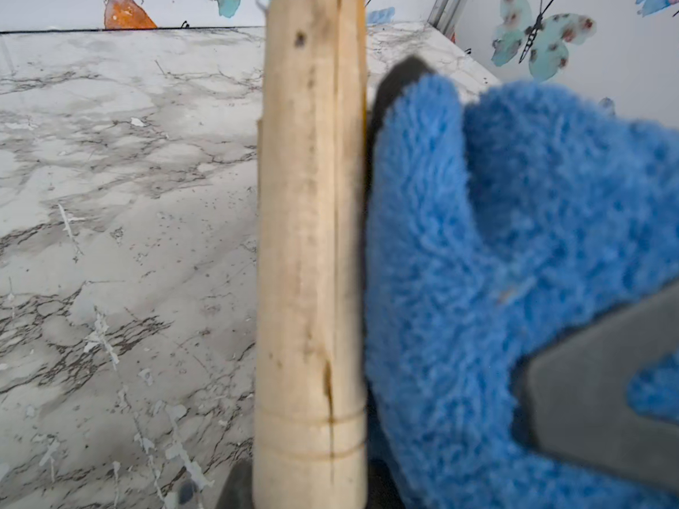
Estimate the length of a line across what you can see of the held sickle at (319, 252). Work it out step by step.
Actual size ≈ 1.8 cm
Edge pixels: (257, 252), (362, 252)
Size in pixels = 362 - 257 = 105 px
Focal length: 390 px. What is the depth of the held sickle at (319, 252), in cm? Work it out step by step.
Depth = focal length × actual size / size in pixels = 390 × 1.8 / 105 = 6.7 cm
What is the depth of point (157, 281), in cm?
24.7
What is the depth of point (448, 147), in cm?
6.0
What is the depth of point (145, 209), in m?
0.279
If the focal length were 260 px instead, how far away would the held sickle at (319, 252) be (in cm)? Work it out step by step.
Depth = focal length × actual size / size in pixels = 260 × 1.8 / 105 = 4.5 cm
